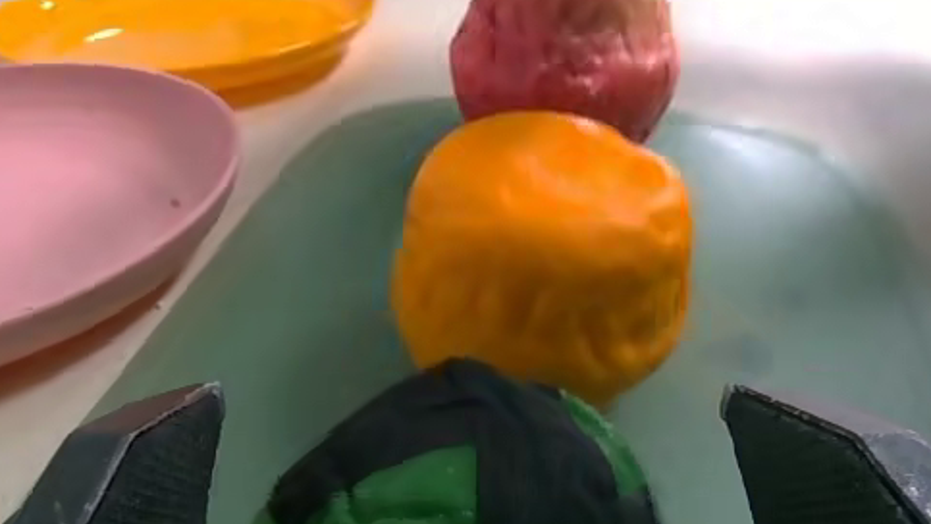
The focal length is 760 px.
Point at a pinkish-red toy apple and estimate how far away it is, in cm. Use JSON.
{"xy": [567, 27], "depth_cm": 22.7}
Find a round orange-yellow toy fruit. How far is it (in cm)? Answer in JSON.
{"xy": [542, 262], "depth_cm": 14.2}
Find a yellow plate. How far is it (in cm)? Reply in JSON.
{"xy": [224, 22], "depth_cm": 41.4}
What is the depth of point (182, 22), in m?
0.42
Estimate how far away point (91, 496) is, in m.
0.07
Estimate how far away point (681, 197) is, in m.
0.16
